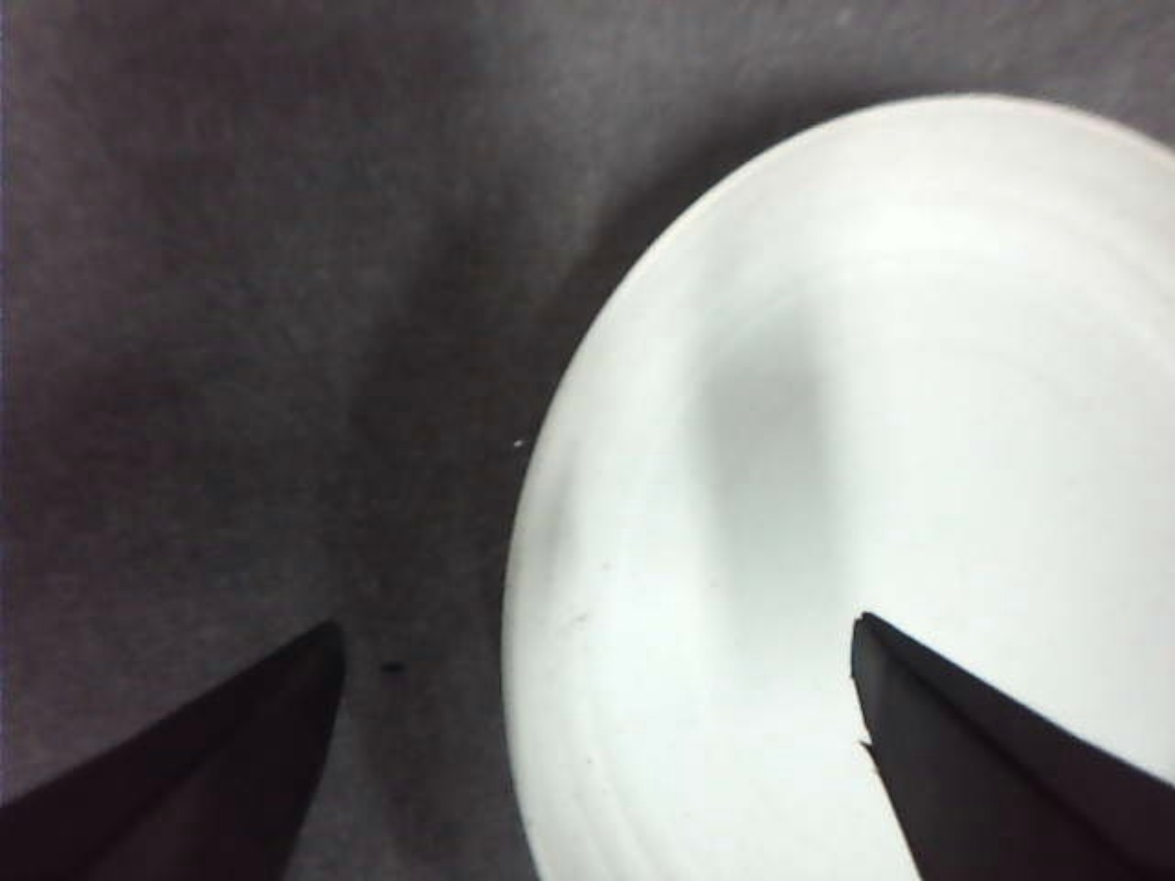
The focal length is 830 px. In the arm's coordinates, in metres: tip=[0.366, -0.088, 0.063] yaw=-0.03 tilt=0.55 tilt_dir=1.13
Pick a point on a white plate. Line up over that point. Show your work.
White plate: pixel (863, 459)
Where the gripper would land: (576, 629)
Error right in the picture: about 0.065 m
Error up in the picture: about 0.033 m
Picture right, in the arm's axes = (cos(yaw), sin(yaw)) = (cos(-0.03), sin(-0.03)) = (1.000, -0.030)
Picture up, in the arm's axes = (-sin(yaw), cos(yaw)) = (0.030, 1.000)
Move = error right * picture right + error up * picture up = 0.065 * (1.000, -0.030) + 0.033 * (0.030, 1.000) = (0.066, 0.031) m
New position = tip + move = (0.366, -0.088) + (0.066, 0.031) = (0.432, -0.057) m
Distance to move = sqrt(0.066^2 + 0.031^2) = 0.073 m
Lined up before moving (within 0.02 m)? 0.073 >= 0.02, so no
